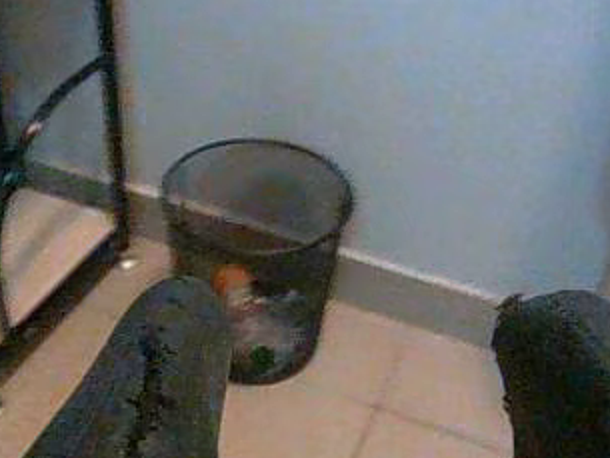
> what is distance of the spot at <575, 117> to the camera
92.7 cm
> In terms of depth, which comes first from the camera: the spot at <607, 47> or the spot at <321, 435>?
the spot at <607, 47>
> Judging from the image, how far is the spot at <607, 47> from the spot at <191, 345>?
88.7 cm
> Report the depth value at the spot at <315, 147>.
108.2 cm
> Estimate how far from the lens the spot at <191, 345> is.
8.1 cm
> What's the spatial distance between the spot at <287, 393> and the spot at <315, 147>?
33.1 cm
> Give me the depth of the spot at <287, 393>.
108.5 cm
